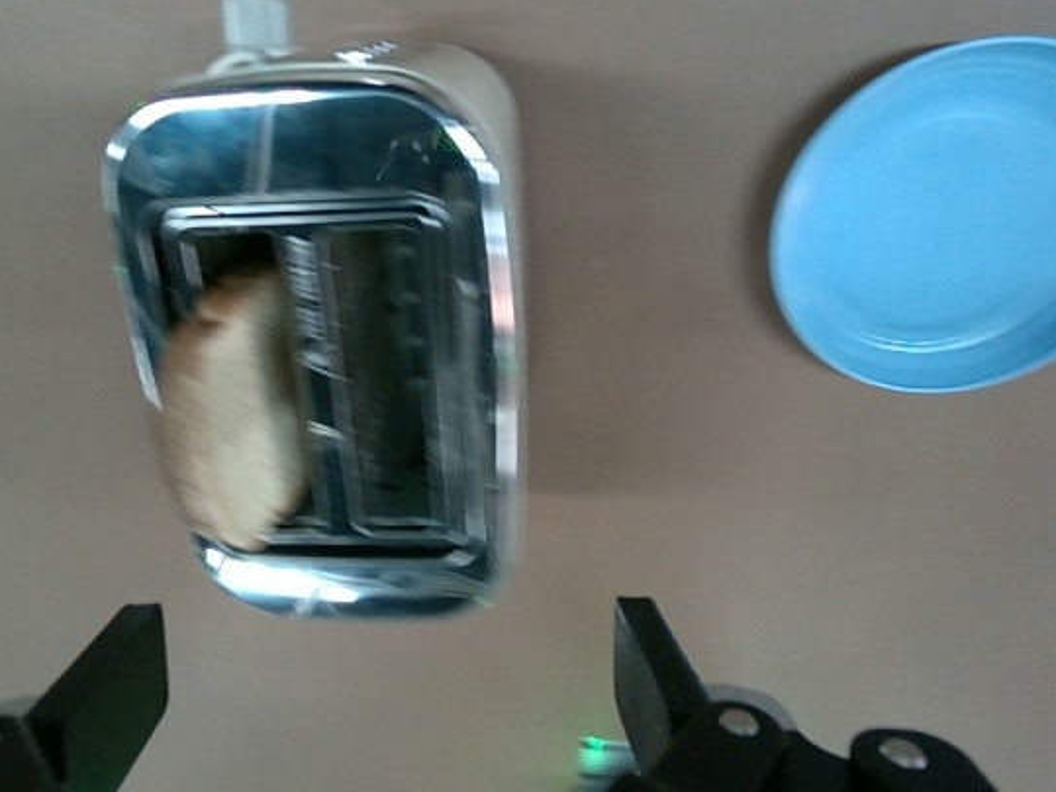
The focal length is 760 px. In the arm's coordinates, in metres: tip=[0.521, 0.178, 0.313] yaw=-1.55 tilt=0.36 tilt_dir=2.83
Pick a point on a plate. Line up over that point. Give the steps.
Plate: at (917, 222)
Where the gripper would land: (459, 338)
Offset right in the picture ≈ 0.241 m
Offset up in the picture ≈ -0.001 m
Picture right, in the arm's axes = (cos(yaw), sin(yaw)) = (cos(-1.55), sin(-1.55)) = (0.021, -1.000)
Picture up, in the arm's axes = (-sin(yaw), cos(yaw)) = (1.000, 0.021)
Move = offset right × picture right + offset up × picture up = 0.241 × (0.021, -1.000) + (-0.001) × (1.000, 0.021) = (0.004, -0.241) m
Goal = tip + move = (0.521, 0.178) + (0.004, -0.241) = (0.525, -0.063) m
Length of the move = √(0.004² + (-0.241)²) = 0.241 m
Lined up before moving (within 0.02 m)? 0.241 ≥ 0.02, so no
